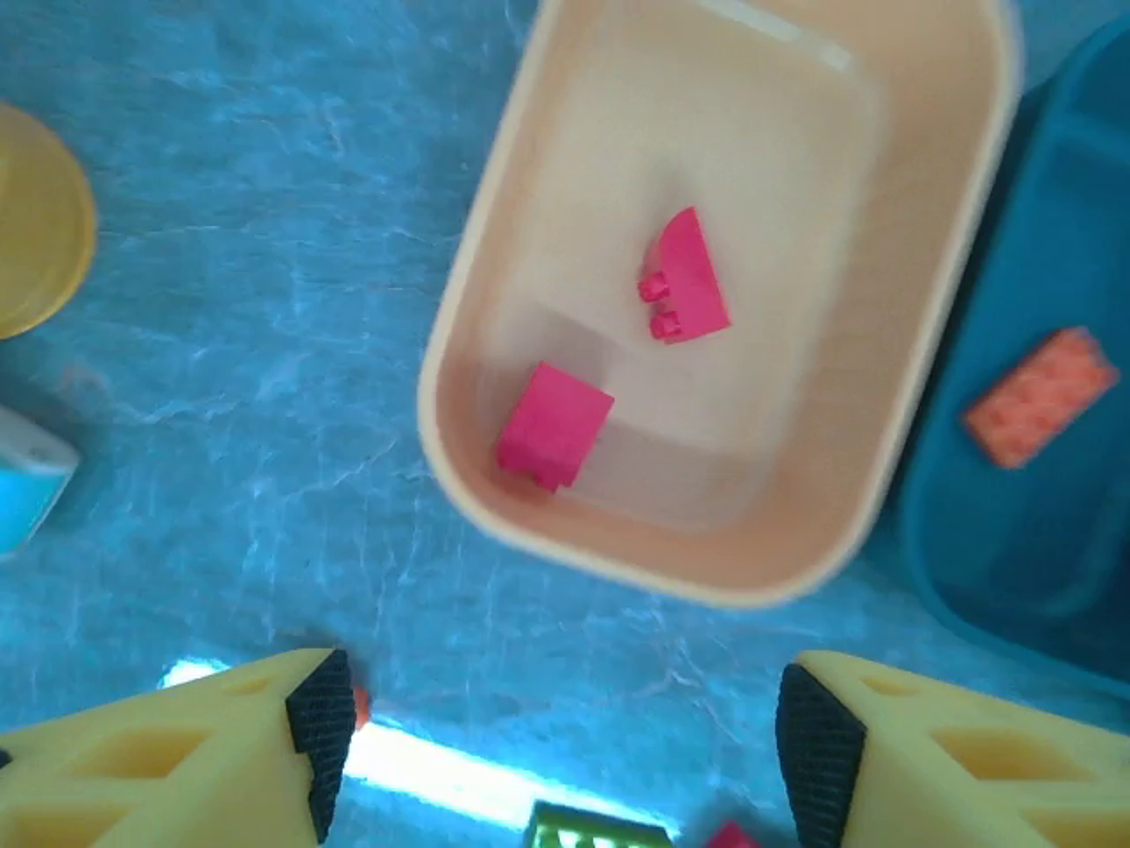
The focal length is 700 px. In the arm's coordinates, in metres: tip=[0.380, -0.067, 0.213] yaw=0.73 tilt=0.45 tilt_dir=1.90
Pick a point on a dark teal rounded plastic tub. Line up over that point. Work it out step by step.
Dark teal rounded plastic tub: at (1014, 555)
Spot straight below the gripper: (494, 517)
Offset right in the picture ~ 0.245 m
Offset up in the picture ~ -0.040 m
Picture right, in the arm's axes = (cos(yaw), sin(yaw)) = (cos(0.73), sin(0.73)) = (0.745, 0.667)
Picture up, in the arm's axes = (-sin(yaw), cos(yaw)) = (-0.667, 0.745)
Move = offset right * picture right + offset up * picture up = 0.245 * (0.745, 0.667) + (-0.040) * (-0.667, 0.745) = (0.209, 0.134) m
Target = tip + move = (0.380, -0.067) + (0.209, 0.134) = (0.589, 0.067) m
Distance to move = sqrt(0.209**2 + 0.134**2) = 0.248 m
Lined up already (within 0.02 m)? 0.248 >= 0.02, so no
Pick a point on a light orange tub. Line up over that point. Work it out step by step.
Light orange tub: at (830, 133)
Spot straight below the gripper: (494, 517)
Offset right in the picture ~ 0.152 m
Offset up in the picture ~ 0.149 m
Picture right, in the arm's axes = (cos(yaw), sin(yaw)) = (cos(0.73), sin(0.73)) = (0.745, 0.667)
Picture up, in the arm's axes = (-sin(yaw), cos(yaw)) = (-0.667, 0.745)
Move = offset right * picture right + offset up * picture up = 0.152 * (0.745, 0.667) + 0.149 * (-0.667, 0.745) = (0.014, 0.212) m
Target = tip + move = (0.380, -0.067) + (0.014, 0.212) = (0.394, 0.145) m
Distance to move = sqrt(0.014**2 + 0.212**2) = 0.212 m
Lined up already (within 0.02 m)? 0.212 >= 0.02, so no
